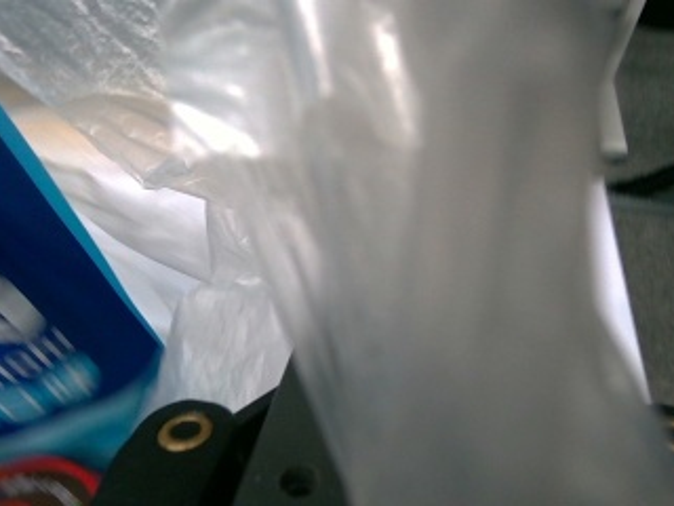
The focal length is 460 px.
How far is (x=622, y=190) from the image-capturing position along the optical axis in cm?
113.0

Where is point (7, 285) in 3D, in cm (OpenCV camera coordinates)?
(-8.1, 0.8, 11.3)

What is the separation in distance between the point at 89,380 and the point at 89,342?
17 mm

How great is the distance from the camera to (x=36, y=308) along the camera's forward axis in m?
0.120

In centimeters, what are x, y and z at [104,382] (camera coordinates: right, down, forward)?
(-7.4, 4.1, 14.5)

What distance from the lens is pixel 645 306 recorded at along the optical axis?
3.120 feet

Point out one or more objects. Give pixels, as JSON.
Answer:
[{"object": "film", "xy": [445, 317]}]

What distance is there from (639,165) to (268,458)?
4.658 ft

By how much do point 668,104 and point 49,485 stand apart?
169.3 cm

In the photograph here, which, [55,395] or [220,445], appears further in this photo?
[55,395]

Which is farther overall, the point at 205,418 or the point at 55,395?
the point at 55,395

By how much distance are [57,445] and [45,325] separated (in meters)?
0.051

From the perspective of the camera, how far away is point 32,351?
5.00 inches

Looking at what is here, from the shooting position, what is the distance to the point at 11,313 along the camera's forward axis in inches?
4.62

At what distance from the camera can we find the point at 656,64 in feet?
4.804

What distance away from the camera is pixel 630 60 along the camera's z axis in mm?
1491

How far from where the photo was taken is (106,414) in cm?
15.1
